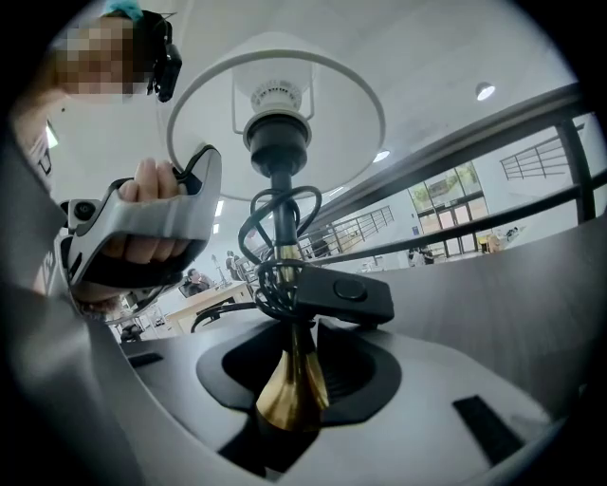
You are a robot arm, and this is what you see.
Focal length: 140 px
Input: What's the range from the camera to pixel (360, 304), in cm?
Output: 7.0cm.
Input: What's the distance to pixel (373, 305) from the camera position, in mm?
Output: 71mm.
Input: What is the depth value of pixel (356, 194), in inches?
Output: 17.2in.
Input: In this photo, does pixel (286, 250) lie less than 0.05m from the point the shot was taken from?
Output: No.
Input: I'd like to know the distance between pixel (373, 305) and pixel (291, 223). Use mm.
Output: 75mm.
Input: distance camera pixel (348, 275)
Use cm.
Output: 8.2cm.
